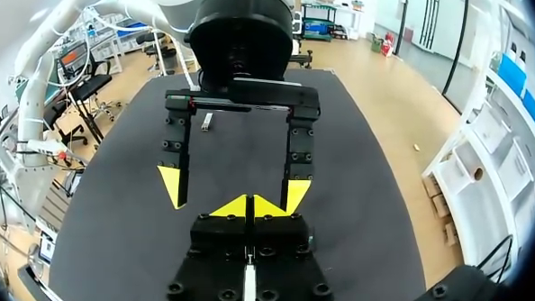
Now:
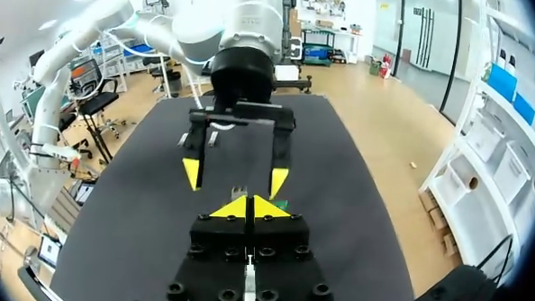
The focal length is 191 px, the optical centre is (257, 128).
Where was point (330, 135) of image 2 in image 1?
[342, 116]
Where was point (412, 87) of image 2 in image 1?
[415, 67]
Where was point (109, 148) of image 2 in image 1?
[103, 132]
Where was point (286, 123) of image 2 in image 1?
[309, 111]
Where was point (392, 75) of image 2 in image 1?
[394, 53]
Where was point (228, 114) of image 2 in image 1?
[221, 96]
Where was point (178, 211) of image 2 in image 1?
[170, 212]
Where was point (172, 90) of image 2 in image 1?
[167, 67]
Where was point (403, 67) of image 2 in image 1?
[406, 46]
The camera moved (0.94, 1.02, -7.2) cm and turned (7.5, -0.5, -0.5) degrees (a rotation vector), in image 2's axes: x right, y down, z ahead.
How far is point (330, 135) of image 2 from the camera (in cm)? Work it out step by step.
In image 1: (342, 116)
Lens distortion: too large to triangulate
Depth by eye: about 50.3 cm
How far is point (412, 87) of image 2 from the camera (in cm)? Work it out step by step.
In image 1: (415, 67)
Lens distortion: too large to triangulate
Depth by eye: about 274.4 cm
